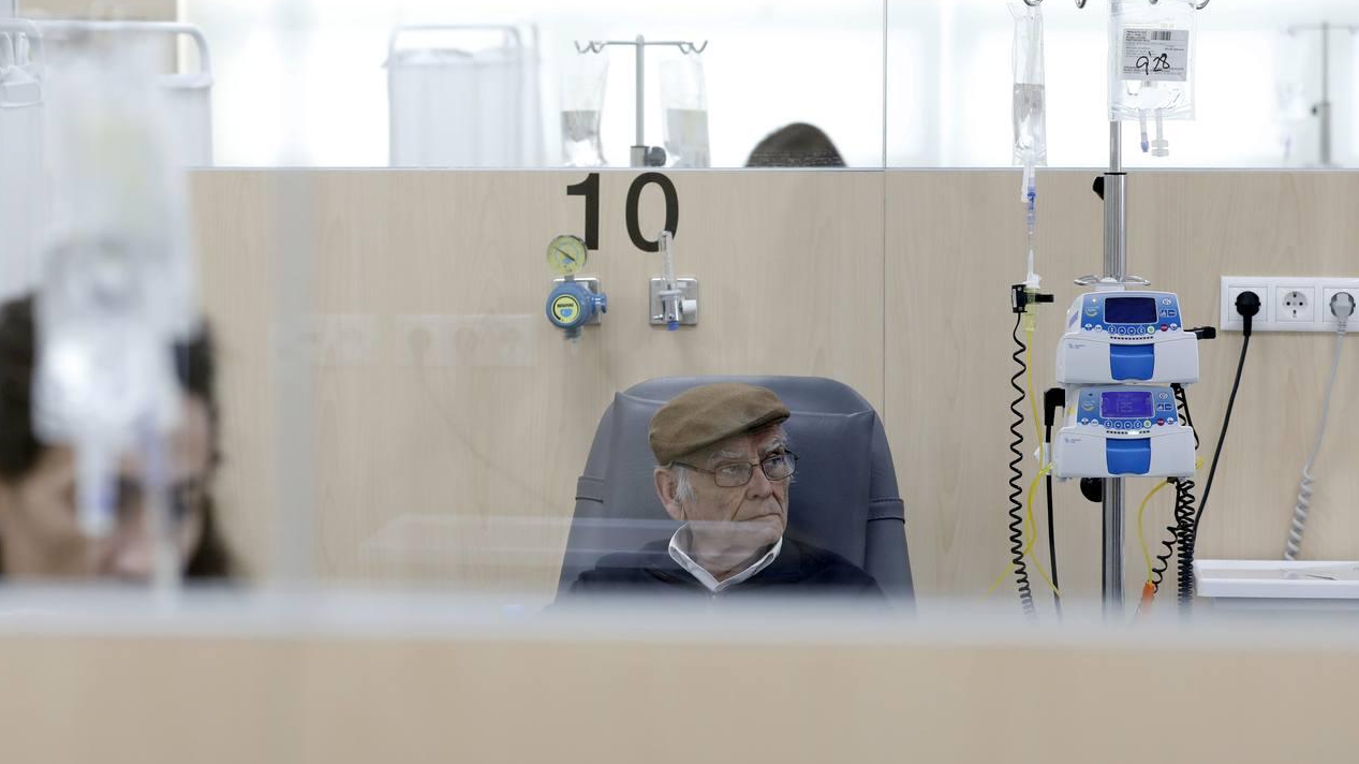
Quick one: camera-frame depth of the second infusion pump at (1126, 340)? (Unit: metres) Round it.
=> approx. 2.63 m
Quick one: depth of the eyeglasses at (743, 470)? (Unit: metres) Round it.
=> approx. 2.82 m
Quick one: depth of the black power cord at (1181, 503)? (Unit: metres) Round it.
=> approx. 3.07 m
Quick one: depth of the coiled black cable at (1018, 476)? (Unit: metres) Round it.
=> approx. 3.25 m
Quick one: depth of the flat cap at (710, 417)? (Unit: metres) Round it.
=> approx. 2.92 m
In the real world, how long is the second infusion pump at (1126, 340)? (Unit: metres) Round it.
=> approx. 0.18 m
